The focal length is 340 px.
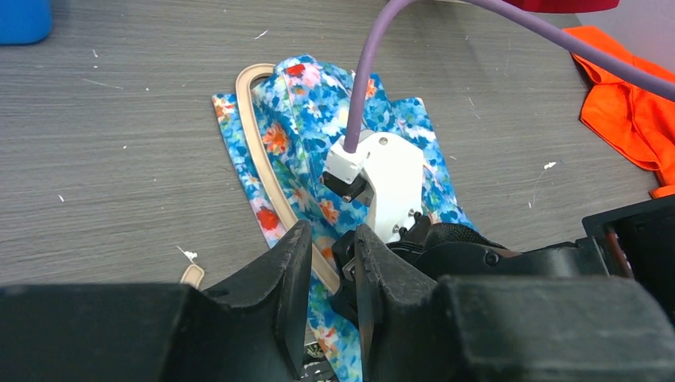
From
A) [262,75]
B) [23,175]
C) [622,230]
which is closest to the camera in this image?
[622,230]

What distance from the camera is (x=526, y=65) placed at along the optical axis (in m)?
0.585

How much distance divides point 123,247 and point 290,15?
1.173 ft

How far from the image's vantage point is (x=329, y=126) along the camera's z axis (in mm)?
352

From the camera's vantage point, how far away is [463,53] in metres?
0.547

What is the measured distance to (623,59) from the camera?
61.1 centimetres

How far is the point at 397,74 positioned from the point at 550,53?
34.8 cm

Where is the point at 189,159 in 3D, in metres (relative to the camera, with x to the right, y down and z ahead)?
(-0.150, -0.034, 0.347)

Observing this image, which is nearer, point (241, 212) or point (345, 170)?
point (345, 170)

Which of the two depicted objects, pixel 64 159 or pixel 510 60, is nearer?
pixel 64 159

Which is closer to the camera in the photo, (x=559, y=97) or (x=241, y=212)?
(x=241, y=212)

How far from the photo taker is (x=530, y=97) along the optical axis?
55.5cm

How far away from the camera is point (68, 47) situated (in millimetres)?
356

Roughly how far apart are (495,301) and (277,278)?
0.063m

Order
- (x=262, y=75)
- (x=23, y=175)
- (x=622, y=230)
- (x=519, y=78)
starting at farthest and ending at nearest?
(x=519, y=78)
(x=262, y=75)
(x=23, y=175)
(x=622, y=230)

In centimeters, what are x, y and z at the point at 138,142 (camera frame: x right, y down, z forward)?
(-19.7, -5.0, 33.9)

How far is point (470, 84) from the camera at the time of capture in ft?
1.711

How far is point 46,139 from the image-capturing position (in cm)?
31.5

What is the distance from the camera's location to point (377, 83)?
0.411 m

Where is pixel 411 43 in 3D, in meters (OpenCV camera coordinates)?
(0.113, -0.227, 0.519)

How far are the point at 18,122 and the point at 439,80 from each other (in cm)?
49.4

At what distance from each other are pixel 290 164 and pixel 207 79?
5.79 inches

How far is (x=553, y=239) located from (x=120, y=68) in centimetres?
56.0
